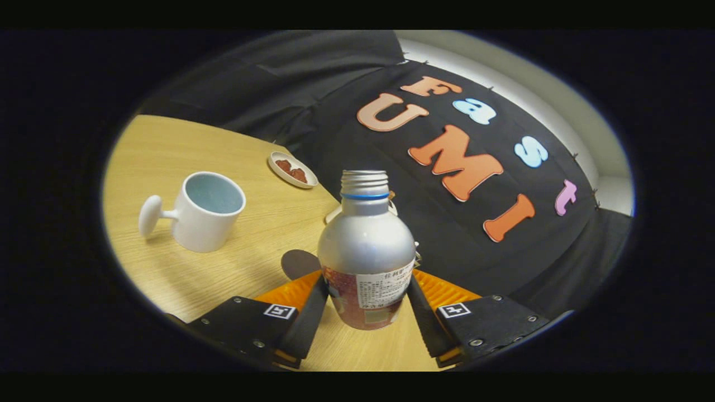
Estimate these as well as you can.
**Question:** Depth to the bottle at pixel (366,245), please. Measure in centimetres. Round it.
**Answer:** Approximately 10 centimetres.

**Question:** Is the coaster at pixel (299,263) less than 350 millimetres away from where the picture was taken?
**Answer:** Yes.

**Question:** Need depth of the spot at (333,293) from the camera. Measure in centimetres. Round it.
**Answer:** Approximately 12 centimetres.

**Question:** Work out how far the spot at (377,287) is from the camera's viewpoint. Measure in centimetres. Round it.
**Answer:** Approximately 10 centimetres.

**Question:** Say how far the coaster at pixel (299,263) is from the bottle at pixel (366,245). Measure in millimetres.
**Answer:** Approximately 226 millimetres.

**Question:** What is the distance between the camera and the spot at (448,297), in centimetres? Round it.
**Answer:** Approximately 9 centimetres.

